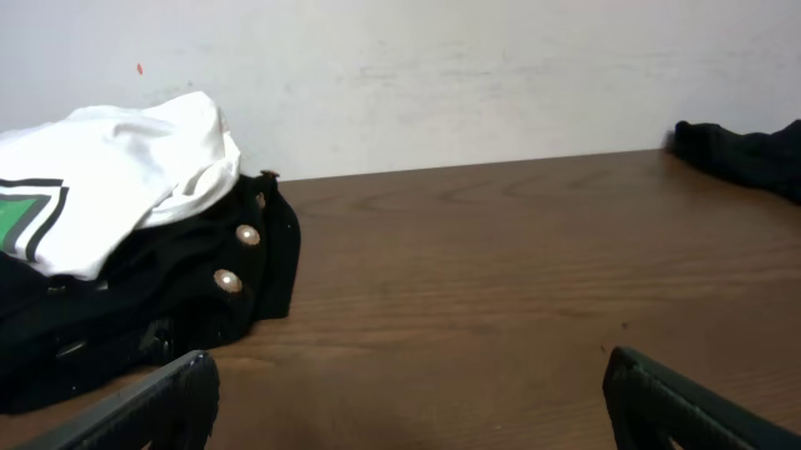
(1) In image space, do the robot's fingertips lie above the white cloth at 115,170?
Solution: no
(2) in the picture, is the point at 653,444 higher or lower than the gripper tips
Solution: lower
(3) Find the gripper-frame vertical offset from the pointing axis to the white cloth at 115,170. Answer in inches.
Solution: down 1.2in
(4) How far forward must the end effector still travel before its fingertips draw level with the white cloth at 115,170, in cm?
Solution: ~24.2cm
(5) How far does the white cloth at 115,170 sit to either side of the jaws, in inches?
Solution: left 9.2in
